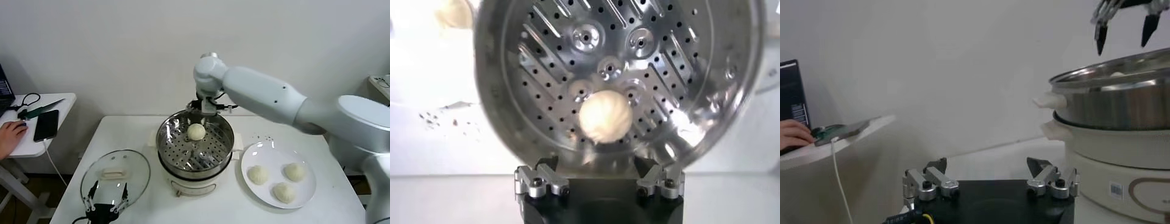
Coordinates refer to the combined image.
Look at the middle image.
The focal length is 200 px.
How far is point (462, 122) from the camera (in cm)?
45.5
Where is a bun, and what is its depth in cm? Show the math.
Location: (604, 117)
Edge pixels: (579, 123), (632, 110)
Apparent span = sqrt((632 - 579)**2 + (123 - 110)**2) = 55 px
Physical span ~ 7.6 cm
Distance from the camera = focal length * physical span / apparent span = 200 * 7.6 / 55 = 27.6 cm
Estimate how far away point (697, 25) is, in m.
0.253
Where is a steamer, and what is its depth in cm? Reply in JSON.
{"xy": [707, 116], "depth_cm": 26.3}
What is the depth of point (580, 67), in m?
0.269
